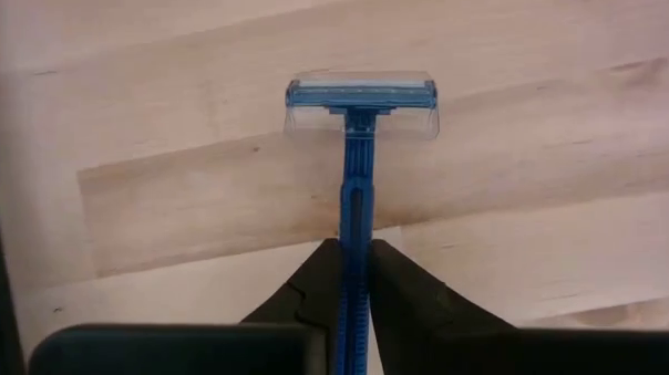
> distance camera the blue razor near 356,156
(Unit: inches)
4.2 in
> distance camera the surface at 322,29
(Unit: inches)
5.7 in
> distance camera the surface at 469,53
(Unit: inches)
5.7 in
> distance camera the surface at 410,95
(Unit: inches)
4.0 in
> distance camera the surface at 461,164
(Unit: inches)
5.7 in
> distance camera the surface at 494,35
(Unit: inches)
5.7 in
